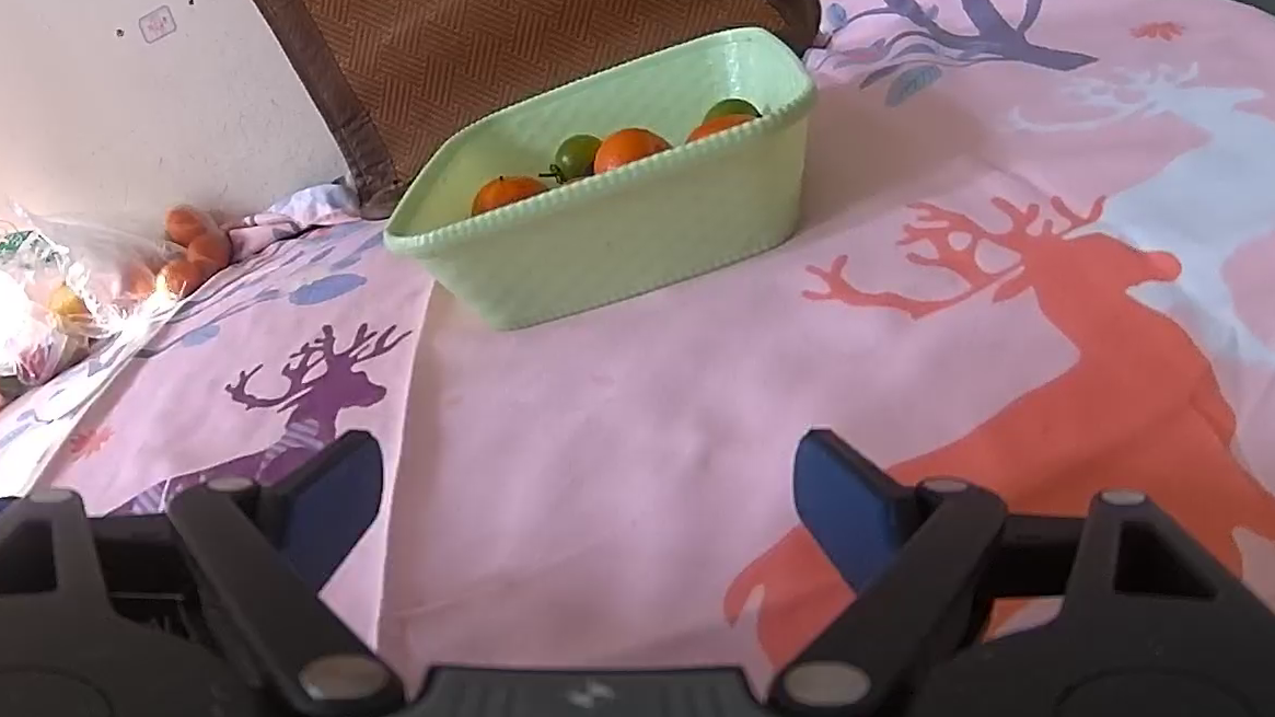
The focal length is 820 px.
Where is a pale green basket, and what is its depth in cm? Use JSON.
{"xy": [685, 212], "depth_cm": 27.3}
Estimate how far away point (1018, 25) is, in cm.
40.3
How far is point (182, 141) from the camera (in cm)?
63.6
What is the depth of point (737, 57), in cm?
38.7
